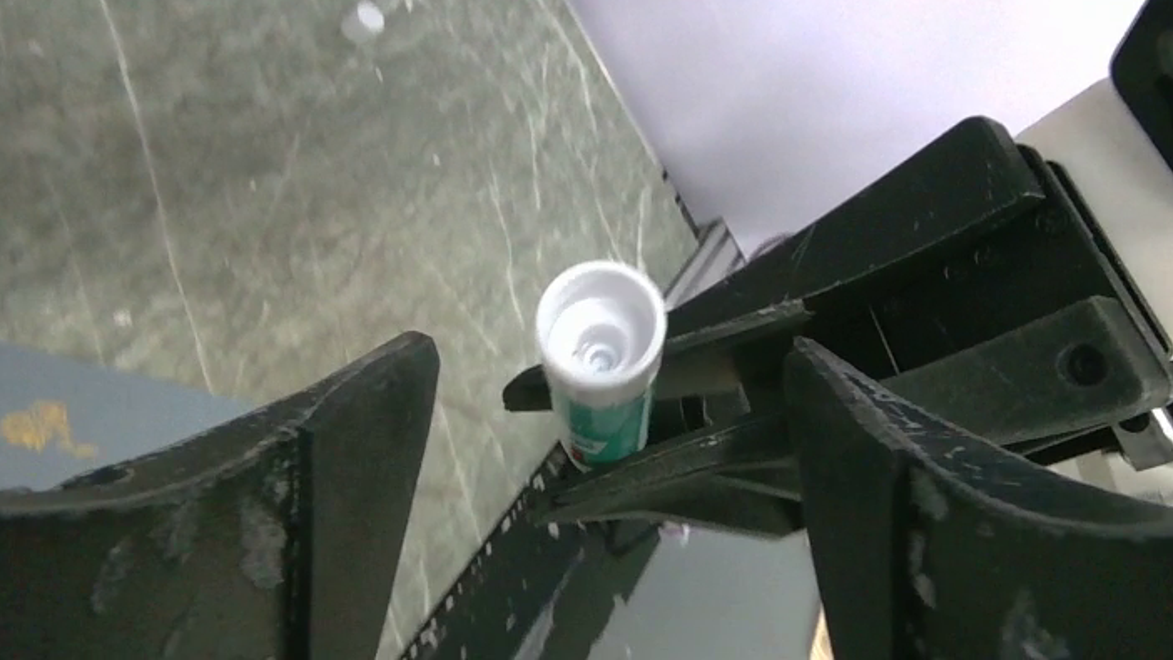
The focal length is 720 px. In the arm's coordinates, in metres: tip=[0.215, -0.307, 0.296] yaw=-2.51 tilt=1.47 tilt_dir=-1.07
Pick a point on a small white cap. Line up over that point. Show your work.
Small white cap: pixel (363, 24)
Spot straight below the gripper: (546, 368)
Gap right in the picture ≈ 0.037 m (measured in the arm's xy plane; from this camera angle, the point appears left of the landing spot)
Gap up in the picture ≈ 0.304 m
Picture right, in the arm's axes = (cos(yaw), sin(yaw)) = (cos(-2.51), sin(-2.51)) = (-0.807, -0.590)
Picture up, in the arm's axes = (-sin(yaw), cos(yaw)) = (0.590, -0.807)
Move = gap right × picture right + gap up × picture up = 0.037 × (-0.807, -0.590) + 0.304 × (0.590, -0.807) = (0.150, -0.267) m
New position = tip + move = (0.215, -0.307) + (0.150, -0.267) = (0.365, -0.574) m
Length of the move = √(0.150² + (-0.267)²) = 0.306 m
Lined up before moving (within 0.02 m)? 0.306 ≥ 0.02, so no
